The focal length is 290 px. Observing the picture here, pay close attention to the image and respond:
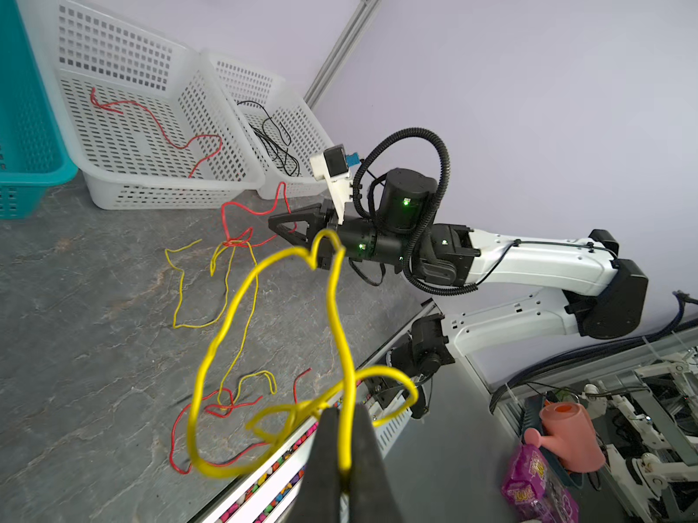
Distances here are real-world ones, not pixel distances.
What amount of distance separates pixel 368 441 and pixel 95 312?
1.352ft

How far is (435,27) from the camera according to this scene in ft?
2.465

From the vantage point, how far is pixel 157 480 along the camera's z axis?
1.016 feet

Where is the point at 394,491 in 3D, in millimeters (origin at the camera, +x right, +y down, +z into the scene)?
(73, 351, 489)

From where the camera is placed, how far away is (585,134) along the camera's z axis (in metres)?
0.638

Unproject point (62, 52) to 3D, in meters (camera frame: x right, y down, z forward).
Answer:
(-0.463, -0.315, 0.454)

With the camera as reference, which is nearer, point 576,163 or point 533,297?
point 533,297

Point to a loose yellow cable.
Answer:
[335,294]

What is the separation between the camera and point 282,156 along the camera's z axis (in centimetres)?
76.5

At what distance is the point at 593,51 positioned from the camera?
1.990 feet

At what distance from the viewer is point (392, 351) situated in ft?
2.044

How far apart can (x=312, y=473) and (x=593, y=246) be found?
49.7 centimetres

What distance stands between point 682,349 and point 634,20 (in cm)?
59.7

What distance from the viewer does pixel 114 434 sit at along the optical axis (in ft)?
0.999

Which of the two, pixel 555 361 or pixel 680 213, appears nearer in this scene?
pixel 680 213

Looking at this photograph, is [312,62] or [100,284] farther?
[312,62]

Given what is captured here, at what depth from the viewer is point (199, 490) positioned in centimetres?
32.8

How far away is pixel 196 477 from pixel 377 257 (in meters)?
0.328
